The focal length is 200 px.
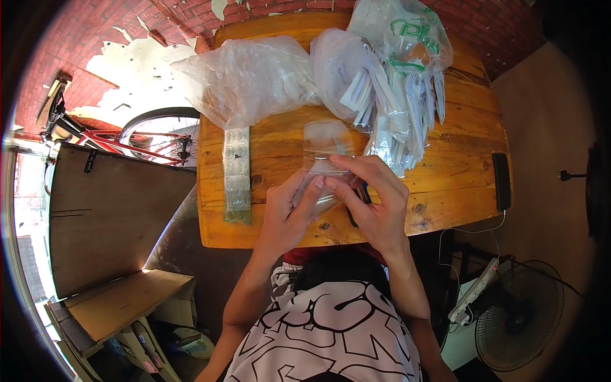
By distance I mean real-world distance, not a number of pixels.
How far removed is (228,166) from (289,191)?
0.169 m

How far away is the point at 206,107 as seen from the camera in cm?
32.0

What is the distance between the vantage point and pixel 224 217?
1.172 ft

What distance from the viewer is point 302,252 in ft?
1.553

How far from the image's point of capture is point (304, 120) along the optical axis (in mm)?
366

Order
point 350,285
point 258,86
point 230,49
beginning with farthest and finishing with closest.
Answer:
point 350,285 → point 258,86 → point 230,49

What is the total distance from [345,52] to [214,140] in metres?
0.301

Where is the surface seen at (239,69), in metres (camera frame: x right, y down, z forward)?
(-0.101, -0.195, 0.256)

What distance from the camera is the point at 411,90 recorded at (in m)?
0.276

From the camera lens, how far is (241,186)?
35.4 cm

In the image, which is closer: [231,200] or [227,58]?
[227,58]

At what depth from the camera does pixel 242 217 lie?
353 mm

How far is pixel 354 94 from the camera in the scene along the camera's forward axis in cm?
29.8

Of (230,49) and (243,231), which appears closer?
(230,49)

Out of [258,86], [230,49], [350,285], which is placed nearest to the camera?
[230,49]

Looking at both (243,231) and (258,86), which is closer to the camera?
(258,86)

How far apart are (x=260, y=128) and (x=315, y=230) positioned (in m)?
0.223

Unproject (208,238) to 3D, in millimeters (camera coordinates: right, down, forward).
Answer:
(-197, 98, 366)

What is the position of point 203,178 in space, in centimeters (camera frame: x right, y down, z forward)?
(-20.6, -2.8, 37.0)

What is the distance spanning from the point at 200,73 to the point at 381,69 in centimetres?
32.8

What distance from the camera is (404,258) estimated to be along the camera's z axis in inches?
9.80

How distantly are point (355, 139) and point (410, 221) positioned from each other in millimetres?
196

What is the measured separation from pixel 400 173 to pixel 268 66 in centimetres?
30.8
